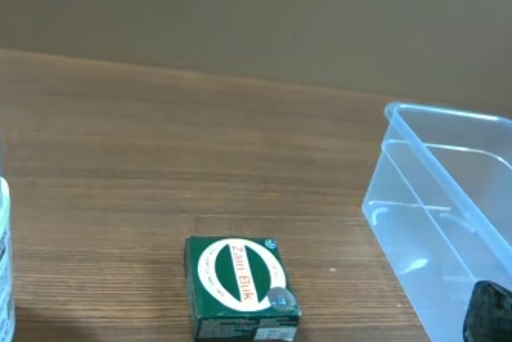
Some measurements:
- To reach the small green box at pixel <233, 264>, which way would the container at pixel <475, 160> need to slide across the image, right or left?
- left
- Compared with the container at pixel <475, 160>, is the small green box at pixel <233, 264> down or up in the picture?
- down
